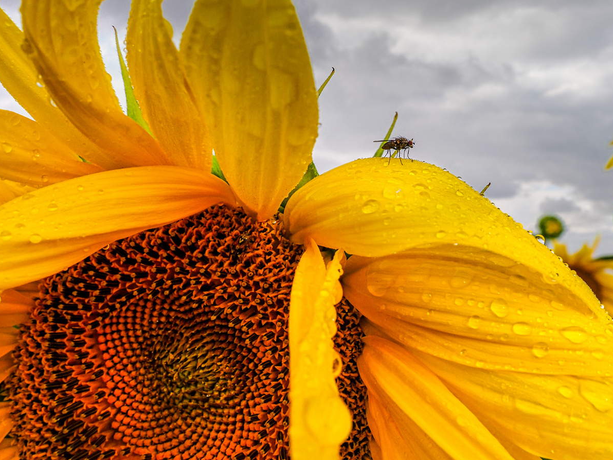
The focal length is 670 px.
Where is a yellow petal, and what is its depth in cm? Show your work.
Location: (417, 219)
Edge pixels: (297, 190), (607, 316)
Apparent size = √((607 - 297)² + (316 - 190)²) = 335 px
Physical size ≈ 7.1 cm
Depth = focal length × physical size / apparent size = 670 × 7.1 / 335 = 14.2 cm
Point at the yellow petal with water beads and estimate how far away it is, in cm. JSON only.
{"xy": [316, 385], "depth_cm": 11.8}
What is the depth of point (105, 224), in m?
0.146
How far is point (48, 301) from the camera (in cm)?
18.1
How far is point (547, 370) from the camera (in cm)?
15.0
